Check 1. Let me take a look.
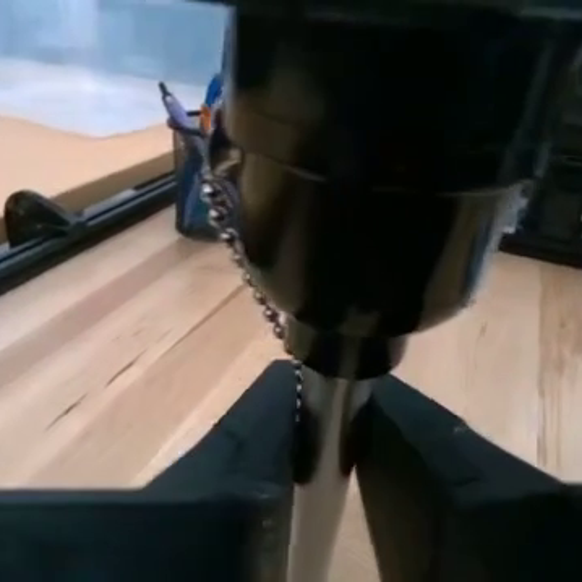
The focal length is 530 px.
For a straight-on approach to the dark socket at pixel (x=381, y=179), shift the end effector 0.1 cm to the right and 4.8 cm up.
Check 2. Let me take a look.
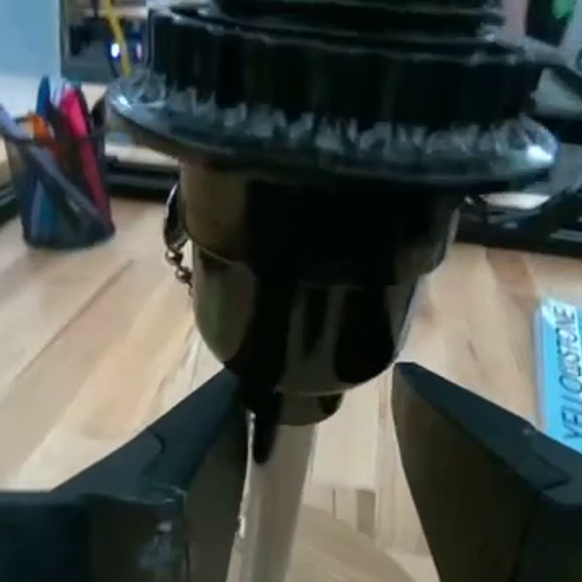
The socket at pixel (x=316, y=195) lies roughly 5.3 cm from the fingertips.
